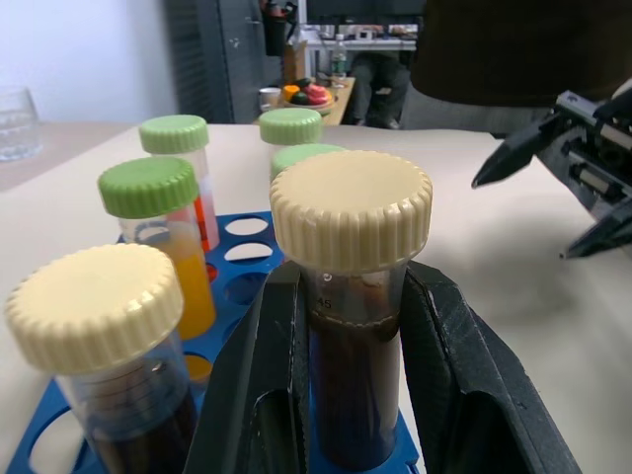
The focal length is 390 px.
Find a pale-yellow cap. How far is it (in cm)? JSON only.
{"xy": [352, 209], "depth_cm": 6.8}
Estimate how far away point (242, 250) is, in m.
0.238
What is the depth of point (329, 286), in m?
0.079
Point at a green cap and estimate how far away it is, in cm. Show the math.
Pixel: (143, 188)
Opposite edges: (102, 197), (194, 177)
Apparent size = √((194 − 102)² + (197 − 177)²) = 94 px
Real size ≈ 3.3 cm
Distance from the camera = focal length × real size / apparent size = 390 × 3.3 / 94 = 13.7 cm
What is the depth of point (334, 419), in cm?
9.7
